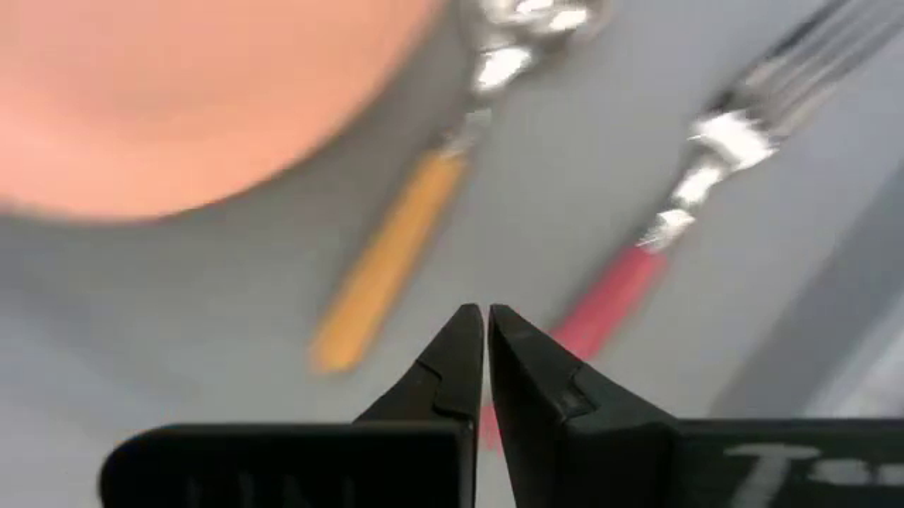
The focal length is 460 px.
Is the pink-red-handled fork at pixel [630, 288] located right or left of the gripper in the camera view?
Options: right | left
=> right
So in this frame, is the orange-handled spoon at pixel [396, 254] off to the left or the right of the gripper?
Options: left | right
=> left
